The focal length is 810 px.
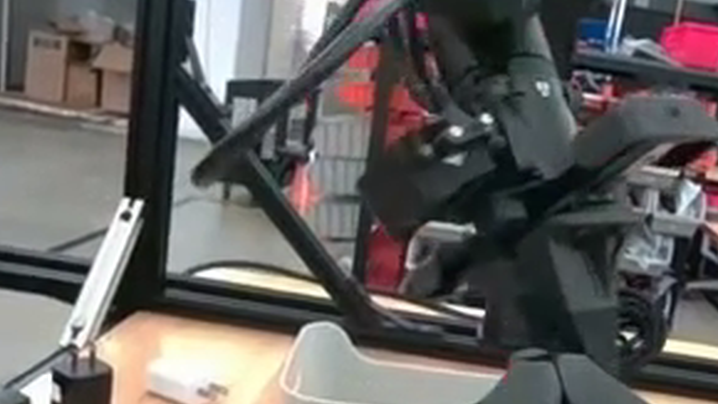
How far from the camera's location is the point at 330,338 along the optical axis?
0.552 meters

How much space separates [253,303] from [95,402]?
255 millimetres

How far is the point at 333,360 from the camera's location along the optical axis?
545 millimetres

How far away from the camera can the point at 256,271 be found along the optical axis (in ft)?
2.981

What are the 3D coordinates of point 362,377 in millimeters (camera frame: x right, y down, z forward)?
(4, 120, 544)

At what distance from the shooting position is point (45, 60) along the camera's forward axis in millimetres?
5319

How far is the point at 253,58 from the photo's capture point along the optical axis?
5.082 meters

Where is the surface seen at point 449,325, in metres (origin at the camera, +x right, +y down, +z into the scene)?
(0.091, 0.122, 0.782)

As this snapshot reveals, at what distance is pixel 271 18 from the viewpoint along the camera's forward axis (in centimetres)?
504.8

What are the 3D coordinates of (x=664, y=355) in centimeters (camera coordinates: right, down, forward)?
(31.5, 15.8, 78.3)

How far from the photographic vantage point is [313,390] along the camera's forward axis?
519 millimetres

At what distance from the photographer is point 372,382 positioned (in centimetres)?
54.2

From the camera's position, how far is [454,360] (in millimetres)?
741
